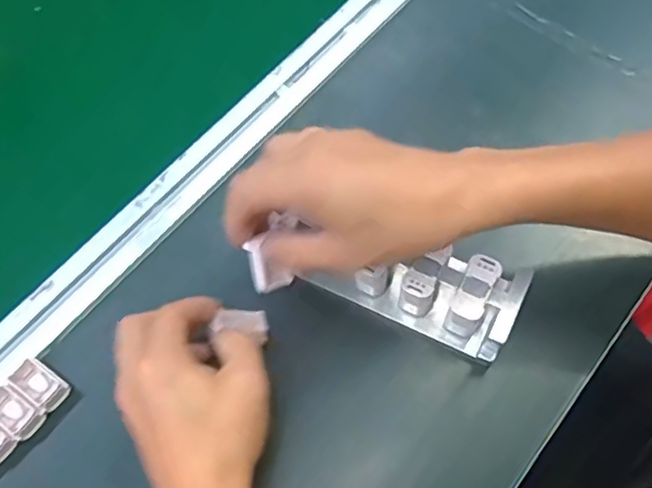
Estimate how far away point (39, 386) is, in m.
0.380
